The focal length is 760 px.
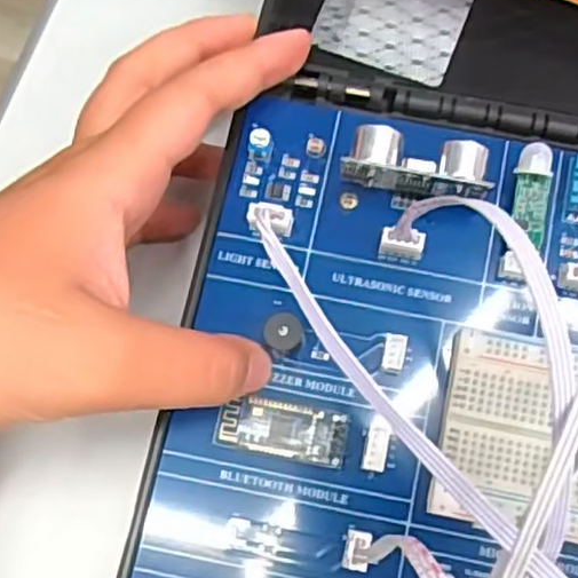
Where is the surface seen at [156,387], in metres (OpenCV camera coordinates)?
(-0.033, 0.024, 0.189)

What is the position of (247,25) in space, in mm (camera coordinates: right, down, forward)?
(-14, -88, 260)

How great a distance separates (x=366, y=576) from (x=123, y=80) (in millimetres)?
164

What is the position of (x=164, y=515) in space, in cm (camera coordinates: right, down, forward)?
(-3.6, 6.6, 22.3)

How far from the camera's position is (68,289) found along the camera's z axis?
185mm

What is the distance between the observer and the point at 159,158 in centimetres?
21.3

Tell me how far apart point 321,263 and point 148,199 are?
0.188 ft

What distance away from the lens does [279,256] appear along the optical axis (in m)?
0.211

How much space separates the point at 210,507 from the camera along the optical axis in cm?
22.3

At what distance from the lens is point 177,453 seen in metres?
0.226

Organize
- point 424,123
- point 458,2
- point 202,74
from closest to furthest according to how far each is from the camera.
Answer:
1. point 202,74
2. point 424,123
3. point 458,2

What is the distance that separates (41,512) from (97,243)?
0.113 meters

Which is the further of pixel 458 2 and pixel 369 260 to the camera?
pixel 458 2

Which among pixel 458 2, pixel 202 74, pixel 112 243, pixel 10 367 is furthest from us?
pixel 458 2

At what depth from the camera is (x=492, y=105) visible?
0.805 ft

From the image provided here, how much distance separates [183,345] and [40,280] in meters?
0.038

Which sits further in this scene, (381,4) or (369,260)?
(381,4)

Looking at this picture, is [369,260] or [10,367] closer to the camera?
[10,367]

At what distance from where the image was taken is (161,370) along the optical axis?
190 millimetres

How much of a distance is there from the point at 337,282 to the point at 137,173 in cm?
6.9

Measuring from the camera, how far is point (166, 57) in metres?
0.243

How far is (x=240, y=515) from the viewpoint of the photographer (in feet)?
0.726
